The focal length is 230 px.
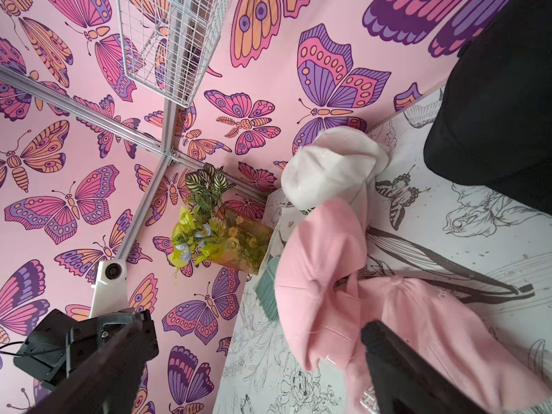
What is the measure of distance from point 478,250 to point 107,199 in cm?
86.4

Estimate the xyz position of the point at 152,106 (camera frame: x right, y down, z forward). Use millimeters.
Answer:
(-352, -266, 621)

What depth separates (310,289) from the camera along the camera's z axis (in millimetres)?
280

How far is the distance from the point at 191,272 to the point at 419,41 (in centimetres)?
77.6

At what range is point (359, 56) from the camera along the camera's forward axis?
0.396m

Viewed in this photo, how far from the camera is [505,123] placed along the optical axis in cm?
22.5

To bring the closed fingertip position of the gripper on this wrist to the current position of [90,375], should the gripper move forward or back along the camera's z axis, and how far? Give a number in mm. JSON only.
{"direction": "back", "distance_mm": 33}

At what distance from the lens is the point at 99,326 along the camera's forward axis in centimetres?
27.7

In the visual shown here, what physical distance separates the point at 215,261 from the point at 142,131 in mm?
485

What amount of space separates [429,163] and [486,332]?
170 millimetres

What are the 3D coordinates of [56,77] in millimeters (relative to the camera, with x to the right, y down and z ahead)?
(-632, -348, 599)

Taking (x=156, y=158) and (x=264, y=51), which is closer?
(x=264, y=51)

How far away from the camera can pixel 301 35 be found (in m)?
0.387

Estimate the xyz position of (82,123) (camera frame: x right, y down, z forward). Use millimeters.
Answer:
(-637, -255, 697)

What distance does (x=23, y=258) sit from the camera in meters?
0.570

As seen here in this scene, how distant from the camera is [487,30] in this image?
0.254 meters

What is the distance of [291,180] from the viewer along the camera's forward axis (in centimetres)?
42.8

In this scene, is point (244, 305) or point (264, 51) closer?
point (264, 51)

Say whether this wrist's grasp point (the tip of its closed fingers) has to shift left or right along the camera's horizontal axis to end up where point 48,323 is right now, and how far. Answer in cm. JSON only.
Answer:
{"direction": "left", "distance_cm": 31.7}

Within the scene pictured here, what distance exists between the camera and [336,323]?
0.285 m

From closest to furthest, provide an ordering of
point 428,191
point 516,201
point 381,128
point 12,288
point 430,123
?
1. point 516,201
2. point 428,191
3. point 430,123
4. point 381,128
5. point 12,288

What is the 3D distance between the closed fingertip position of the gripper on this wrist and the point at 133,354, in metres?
0.046

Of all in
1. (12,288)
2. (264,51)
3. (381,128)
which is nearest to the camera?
(264,51)

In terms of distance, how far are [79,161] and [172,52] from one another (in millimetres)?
523

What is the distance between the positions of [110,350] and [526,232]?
0.327m

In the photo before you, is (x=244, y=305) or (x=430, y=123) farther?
(x=244, y=305)

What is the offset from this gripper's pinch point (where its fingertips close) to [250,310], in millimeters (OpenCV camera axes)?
(-66, 223, 563)
